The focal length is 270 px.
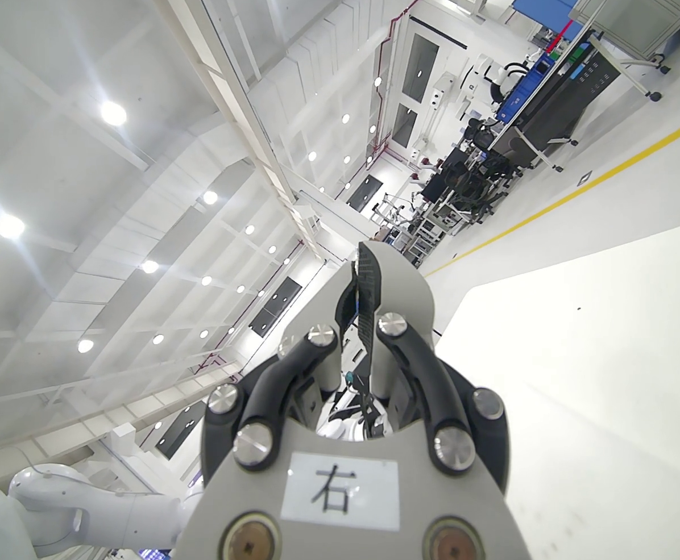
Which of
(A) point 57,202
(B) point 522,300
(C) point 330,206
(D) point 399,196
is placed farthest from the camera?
(D) point 399,196

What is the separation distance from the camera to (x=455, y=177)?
482.5cm

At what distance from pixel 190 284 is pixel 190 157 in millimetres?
2588

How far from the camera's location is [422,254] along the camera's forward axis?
264.54 inches

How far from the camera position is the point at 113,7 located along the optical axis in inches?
72.92

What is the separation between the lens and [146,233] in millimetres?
3377

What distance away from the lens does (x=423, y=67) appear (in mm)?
5472

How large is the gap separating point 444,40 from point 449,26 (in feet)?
0.832

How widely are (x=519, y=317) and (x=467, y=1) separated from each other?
6.700 metres

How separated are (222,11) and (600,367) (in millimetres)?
3872

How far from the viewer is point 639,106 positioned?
1.766 metres

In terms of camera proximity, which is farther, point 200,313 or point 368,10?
point 200,313

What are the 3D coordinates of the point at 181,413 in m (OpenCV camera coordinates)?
(-3.566, 3.029, 6.236)

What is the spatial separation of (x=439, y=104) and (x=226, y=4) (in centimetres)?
474.2

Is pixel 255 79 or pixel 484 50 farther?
pixel 484 50

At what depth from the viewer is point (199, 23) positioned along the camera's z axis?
206.3 cm

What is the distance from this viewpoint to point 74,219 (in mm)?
2742

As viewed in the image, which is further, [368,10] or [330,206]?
[330,206]

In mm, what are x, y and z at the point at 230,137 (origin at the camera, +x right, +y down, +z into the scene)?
(-1431, -1900, 3429)

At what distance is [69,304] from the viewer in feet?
10.416

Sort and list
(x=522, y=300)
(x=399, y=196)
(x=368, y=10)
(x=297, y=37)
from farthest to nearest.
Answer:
(x=399, y=196) > (x=368, y=10) > (x=297, y=37) > (x=522, y=300)

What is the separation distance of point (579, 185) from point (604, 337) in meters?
2.640

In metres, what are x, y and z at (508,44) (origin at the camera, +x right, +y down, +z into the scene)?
(3.048, -4.256, 4.285)
